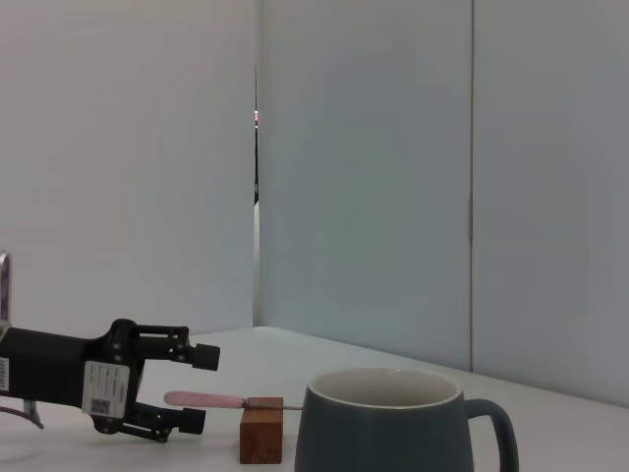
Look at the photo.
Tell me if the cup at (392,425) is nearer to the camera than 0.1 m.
No.
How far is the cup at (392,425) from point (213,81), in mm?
777
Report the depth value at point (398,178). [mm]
791
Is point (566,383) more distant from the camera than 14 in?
Yes.
